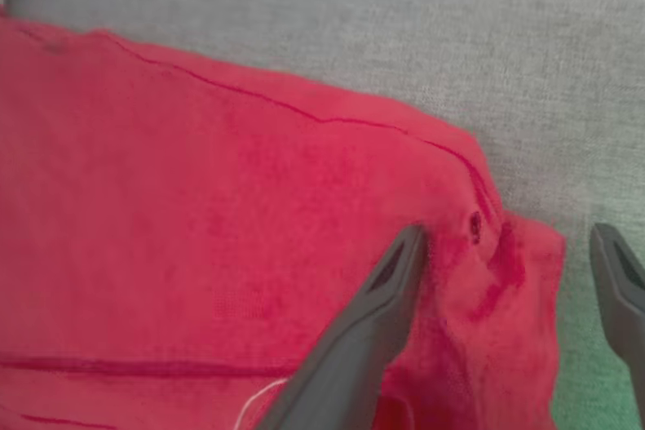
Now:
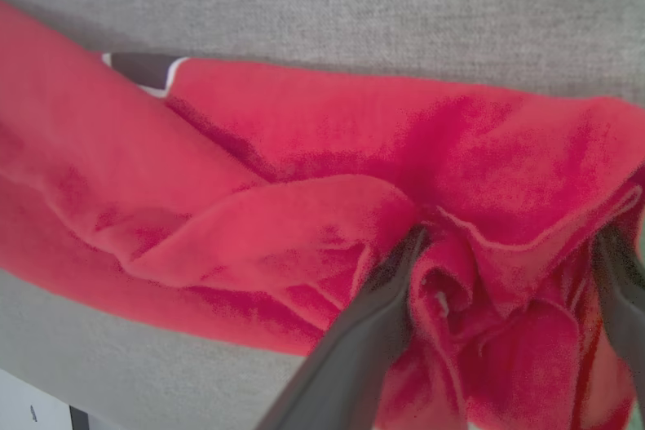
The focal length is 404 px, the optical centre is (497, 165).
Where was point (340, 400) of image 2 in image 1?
on the gripper
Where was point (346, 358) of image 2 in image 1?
on the gripper
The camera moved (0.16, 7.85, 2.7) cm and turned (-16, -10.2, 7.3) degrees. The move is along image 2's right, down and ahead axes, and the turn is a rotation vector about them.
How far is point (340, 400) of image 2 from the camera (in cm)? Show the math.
Same point in image 1: it moves with the camera, so can't triangulate
Estimated depth: about 6.0 cm
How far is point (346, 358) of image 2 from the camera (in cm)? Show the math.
Same point in image 1: it moves with the camera, so can't triangulate
Estimated depth: about 6.7 cm
